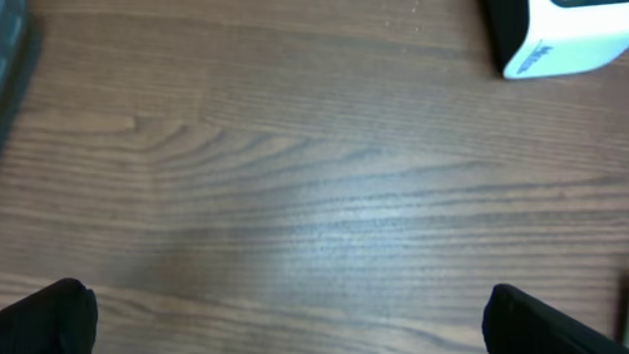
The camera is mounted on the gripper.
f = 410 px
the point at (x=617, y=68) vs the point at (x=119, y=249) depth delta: 0.068m
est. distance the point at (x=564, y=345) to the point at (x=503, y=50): 0.297m
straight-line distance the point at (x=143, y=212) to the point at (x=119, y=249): 0.029m
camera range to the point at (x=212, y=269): 0.281m
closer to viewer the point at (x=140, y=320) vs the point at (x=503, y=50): The point at (x=140, y=320)
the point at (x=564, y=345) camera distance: 0.073m
